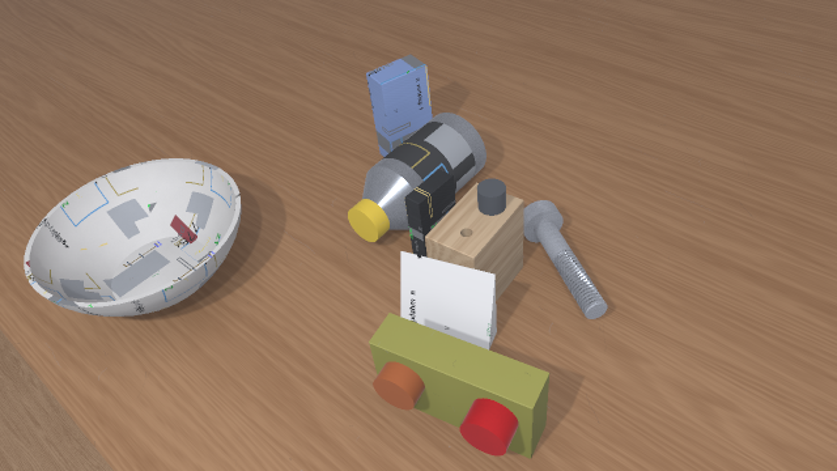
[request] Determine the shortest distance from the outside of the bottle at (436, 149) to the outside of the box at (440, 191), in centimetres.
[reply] 0.4 cm
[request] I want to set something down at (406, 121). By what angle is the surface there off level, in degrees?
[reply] 90°
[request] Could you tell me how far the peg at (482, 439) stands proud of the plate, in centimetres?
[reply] 1.7 cm
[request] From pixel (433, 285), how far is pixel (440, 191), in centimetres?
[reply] 7.2 cm
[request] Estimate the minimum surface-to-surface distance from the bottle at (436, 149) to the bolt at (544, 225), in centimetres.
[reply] 5.6 cm
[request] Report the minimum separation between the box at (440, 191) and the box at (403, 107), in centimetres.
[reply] 9.4 cm
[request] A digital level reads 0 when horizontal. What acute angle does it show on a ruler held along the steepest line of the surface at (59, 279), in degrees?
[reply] 55°
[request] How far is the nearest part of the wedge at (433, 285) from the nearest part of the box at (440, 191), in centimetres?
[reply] 4.0 cm
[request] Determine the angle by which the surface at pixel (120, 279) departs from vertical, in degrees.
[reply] 90°
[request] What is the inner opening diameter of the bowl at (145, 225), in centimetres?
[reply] 14.3 cm
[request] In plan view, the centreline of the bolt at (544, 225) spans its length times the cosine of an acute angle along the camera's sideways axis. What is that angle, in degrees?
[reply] 74°
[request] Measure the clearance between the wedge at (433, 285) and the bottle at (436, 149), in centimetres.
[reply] 5.1 cm
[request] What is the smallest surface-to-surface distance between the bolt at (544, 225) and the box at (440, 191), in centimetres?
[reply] 4.5 cm
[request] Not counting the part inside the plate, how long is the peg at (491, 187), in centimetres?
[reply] 1.6 cm
